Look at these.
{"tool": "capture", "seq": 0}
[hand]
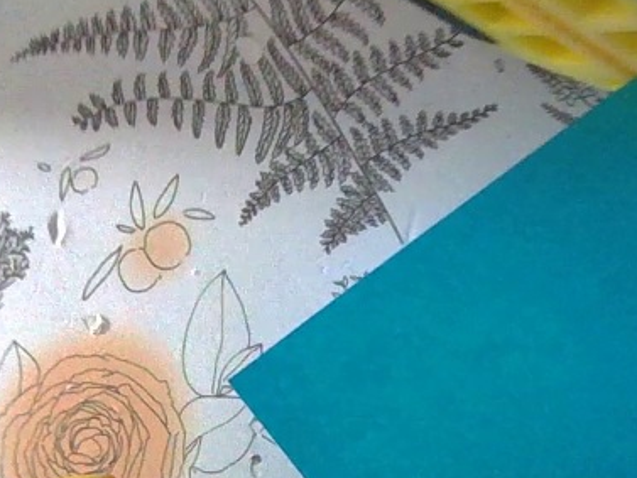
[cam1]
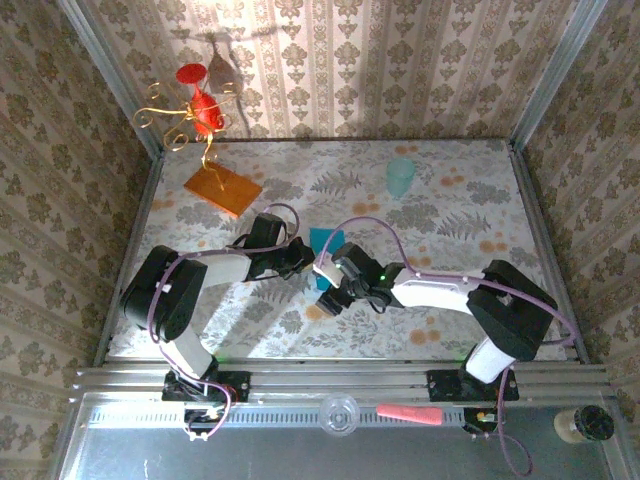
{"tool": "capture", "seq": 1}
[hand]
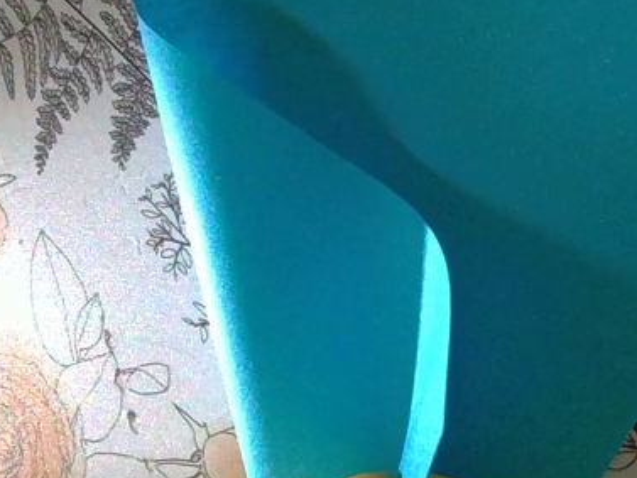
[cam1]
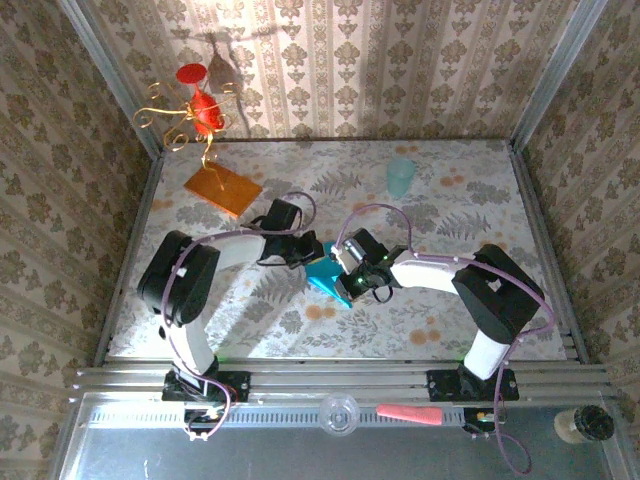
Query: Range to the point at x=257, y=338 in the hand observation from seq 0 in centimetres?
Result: Roughly 14.0 cm from the viewpoint.
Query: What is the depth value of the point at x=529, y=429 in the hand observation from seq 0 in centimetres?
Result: Roughly 9.6 cm.
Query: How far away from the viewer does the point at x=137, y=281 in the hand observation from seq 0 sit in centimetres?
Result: Approximately 14.6 cm.
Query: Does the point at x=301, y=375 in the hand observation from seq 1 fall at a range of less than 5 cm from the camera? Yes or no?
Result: No.
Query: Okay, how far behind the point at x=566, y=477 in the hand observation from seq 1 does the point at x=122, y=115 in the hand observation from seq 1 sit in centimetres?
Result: Roughly 3.8 cm farther from the camera.
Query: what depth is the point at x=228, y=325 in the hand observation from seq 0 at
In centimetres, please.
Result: It's roughly 14.1 cm from the lens.
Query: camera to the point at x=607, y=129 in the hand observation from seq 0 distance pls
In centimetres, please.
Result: I'd say 9.9 cm.
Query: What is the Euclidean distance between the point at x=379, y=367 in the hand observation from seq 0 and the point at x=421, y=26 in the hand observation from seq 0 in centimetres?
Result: Straight line: 9.0 cm.
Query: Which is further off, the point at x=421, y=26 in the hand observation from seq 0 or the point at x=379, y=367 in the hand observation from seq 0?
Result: The point at x=421, y=26 in the hand observation from seq 0 sits farther back.
